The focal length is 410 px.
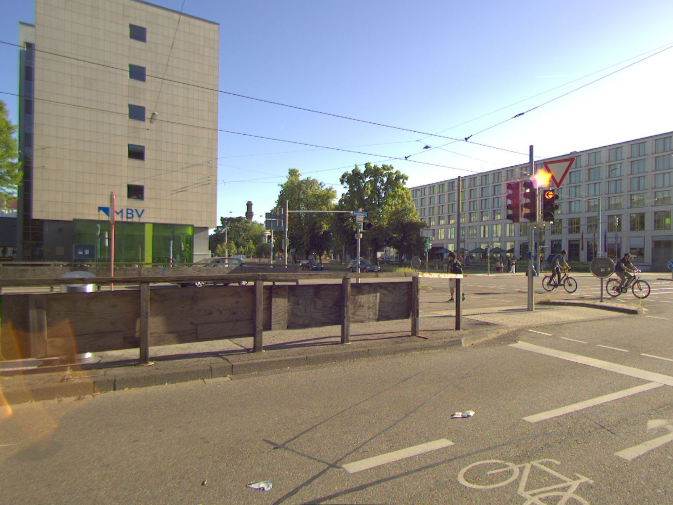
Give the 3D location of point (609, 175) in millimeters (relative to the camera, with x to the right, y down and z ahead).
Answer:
(51663, -13921, 77592)

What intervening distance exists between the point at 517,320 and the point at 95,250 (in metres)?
30.7

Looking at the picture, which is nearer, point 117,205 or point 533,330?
point 533,330

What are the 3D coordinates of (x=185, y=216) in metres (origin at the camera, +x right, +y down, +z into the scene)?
(-13.78, -3.16, 38.07)

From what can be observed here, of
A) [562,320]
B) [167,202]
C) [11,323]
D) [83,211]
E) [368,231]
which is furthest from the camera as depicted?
[368,231]

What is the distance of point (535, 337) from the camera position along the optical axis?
24.6 feet

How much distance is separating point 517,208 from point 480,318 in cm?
364

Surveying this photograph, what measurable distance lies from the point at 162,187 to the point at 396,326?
3426cm

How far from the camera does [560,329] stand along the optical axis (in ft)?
27.5

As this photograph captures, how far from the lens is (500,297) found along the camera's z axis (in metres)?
14.9

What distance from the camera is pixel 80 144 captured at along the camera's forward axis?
34.1 m

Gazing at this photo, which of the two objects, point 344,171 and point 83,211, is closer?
point 83,211

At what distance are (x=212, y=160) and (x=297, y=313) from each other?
118 feet

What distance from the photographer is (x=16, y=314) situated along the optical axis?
4.50m

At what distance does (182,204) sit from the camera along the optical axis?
124ft

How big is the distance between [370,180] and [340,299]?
198ft

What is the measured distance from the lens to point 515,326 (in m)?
8.61

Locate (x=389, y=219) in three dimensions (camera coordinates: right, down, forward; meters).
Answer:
(7.91, -4.82, 61.76)

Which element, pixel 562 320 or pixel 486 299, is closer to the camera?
pixel 562 320

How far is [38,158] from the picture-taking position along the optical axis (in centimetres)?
3275

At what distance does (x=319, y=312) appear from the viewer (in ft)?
20.8

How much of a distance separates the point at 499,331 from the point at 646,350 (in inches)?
91.3

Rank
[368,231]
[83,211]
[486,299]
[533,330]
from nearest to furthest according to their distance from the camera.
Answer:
[533,330], [486,299], [83,211], [368,231]
